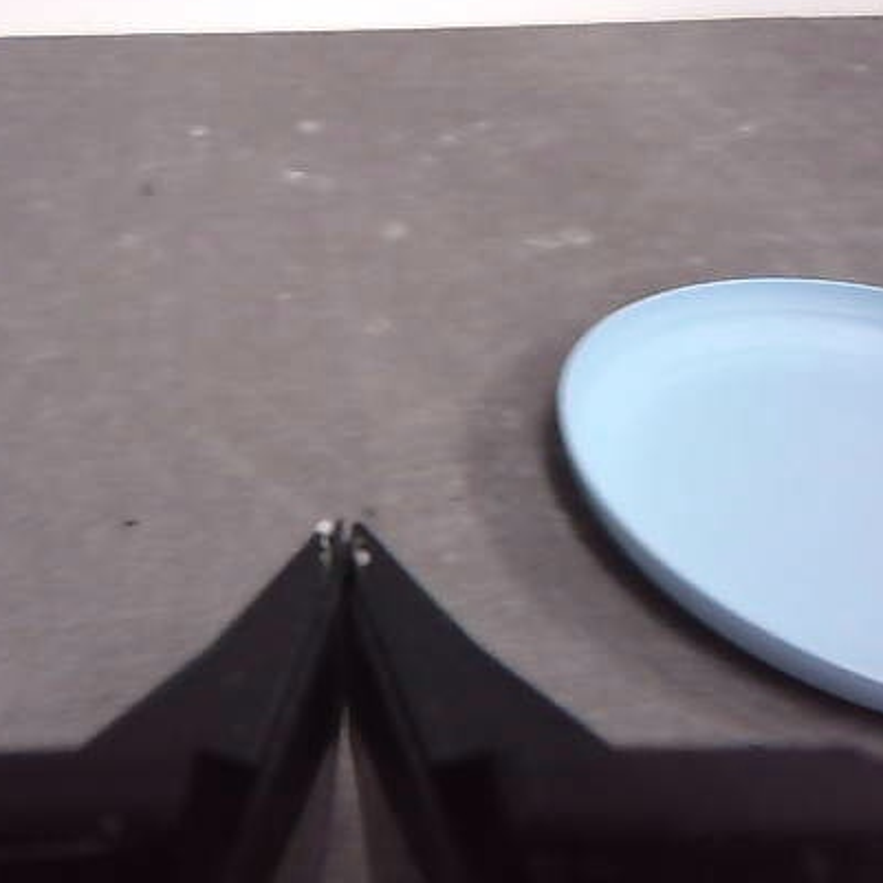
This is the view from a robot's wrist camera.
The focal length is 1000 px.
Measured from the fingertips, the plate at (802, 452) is 25 cm away.
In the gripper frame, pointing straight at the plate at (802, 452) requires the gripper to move down.
